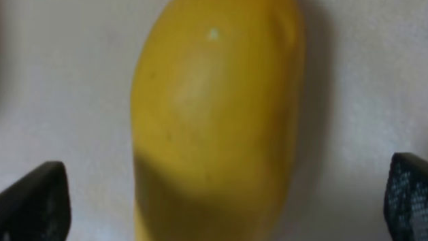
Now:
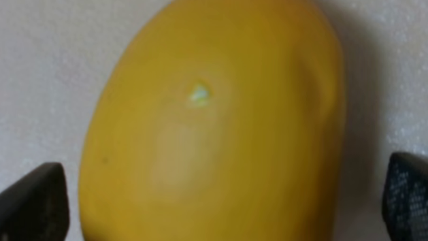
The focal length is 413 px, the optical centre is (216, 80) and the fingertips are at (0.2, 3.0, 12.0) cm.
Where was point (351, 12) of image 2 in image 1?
out of view
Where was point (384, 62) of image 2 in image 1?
[334, 29]
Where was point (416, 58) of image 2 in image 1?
[355, 26]
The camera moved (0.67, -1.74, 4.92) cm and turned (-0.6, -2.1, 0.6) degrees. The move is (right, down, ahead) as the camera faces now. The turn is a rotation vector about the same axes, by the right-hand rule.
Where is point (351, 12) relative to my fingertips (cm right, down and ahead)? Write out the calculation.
Match in image 1: out of view, so can't triangulate
Depth ~ 11.3 cm
Right of the camera = (x - centre x) * depth / focal length = (351 - 216) * 11.3 / 413 = 3.7 cm
Down from the camera = (y - centre y) * depth / focal length = (12 - 80) * 11.3 / 413 = -1.9 cm
Offset = (right, down, depth) - fingertips = (3.7, -1.9, 11.3) - (0.2, 3.0, 12.0) = (3.5, -4.9, -0.7) cm
Would the fingertips close on that exact spot? no
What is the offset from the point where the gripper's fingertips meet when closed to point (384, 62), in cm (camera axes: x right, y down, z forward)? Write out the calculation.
Match in image 1: (334, 29)
Lens distortion: small
Without the rotation = (334, 29) rotated by (0.6, 2.1, -0.6) degrees = (350, 23)
Parallax in y = 23 - 62 = -39 px
Pixels from centre = 23 - 80 = -57 px
Depth = (focal length * move down - pixels from centre * move ahead) / parallax = (413 * (-1.74) - (-57) * 4.92) / (-39) = (-718.62 - (-280.44)) / (-39) = -438.18 / (-39) = 11.2 cm
Right of the camera = (x - centre x) * depth / focal length = (384 - 216) * 11.2 / 413 = 4.6 cm
Down from the camera = (y - centre y) * depth / focal length = (62 - 80) * 11.2 / 413 = -0.5 cm
Offset = (right, down, depth) - fingertips = (4.6, -0.5, 11.2) - (0.2, 3.0, 12.0) = (4.4, -3.5, -0.8) cm
Would the fingertips close on that exact spot? no
